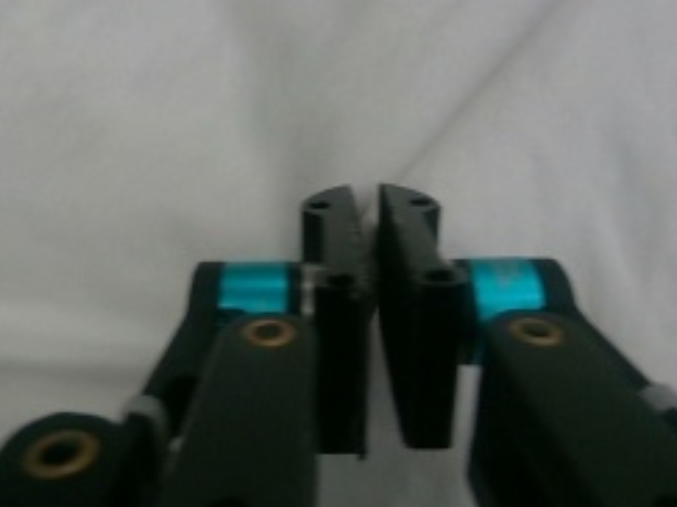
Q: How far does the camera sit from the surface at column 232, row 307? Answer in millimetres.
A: 87 mm
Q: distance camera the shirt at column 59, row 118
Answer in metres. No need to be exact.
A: 0.14 m
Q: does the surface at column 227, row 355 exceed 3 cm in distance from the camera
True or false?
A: true
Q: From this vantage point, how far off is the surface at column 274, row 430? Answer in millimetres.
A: 57 mm
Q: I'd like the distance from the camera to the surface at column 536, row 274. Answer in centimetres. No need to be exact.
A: 9 cm
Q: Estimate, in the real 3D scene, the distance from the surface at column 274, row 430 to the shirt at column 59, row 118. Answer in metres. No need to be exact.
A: 0.12 m
